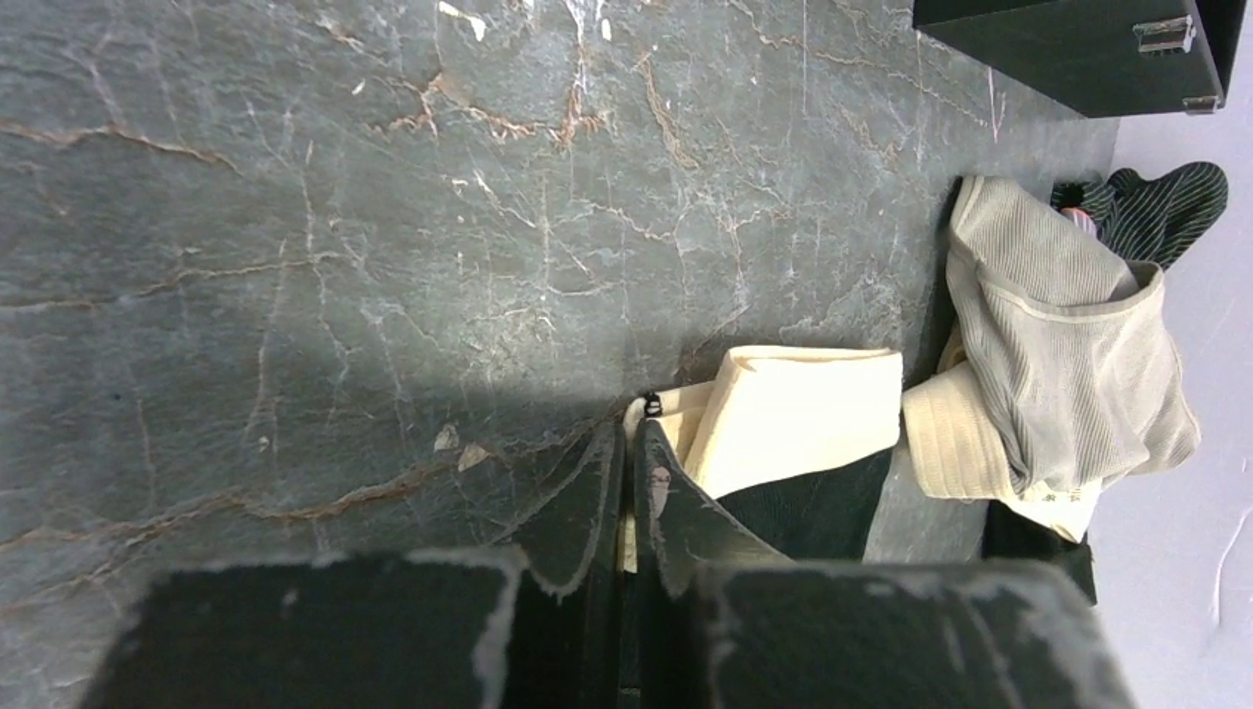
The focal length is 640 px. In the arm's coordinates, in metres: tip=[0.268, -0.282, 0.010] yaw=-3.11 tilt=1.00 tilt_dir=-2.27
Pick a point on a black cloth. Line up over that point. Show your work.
Black cloth: pixel (807, 513)
Going straight down, the gripper lands at: (611, 430)
Error right in the image ≈ 0.085 m
Error up in the image ≈ -0.049 m
Image right, in the arm's axes = (cos(yaw), sin(yaw)) = (cos(-3.11), sin(-3.11)) = (-1.000, -0.032)
Image up, in the arm's axes = (-sin(yaw), cos(yaw)) = (0.032, -1.000)
Move = error right * image right + error up * image up = 0.085 * (-1.000, -0.032) + (-0.049) * (0.032, -1.000) = (-0.087, 0.046) m
Goal = tip + move = (0.268, -0.282) + (-0.087, 0.046) = (0.181, -0.236) m
Length of the move = sqrt((-0.087)^2 + 0.046^2) = 0.098 m
Already lined up (within 0.02 m)? 0.098 >= 0.02, so no
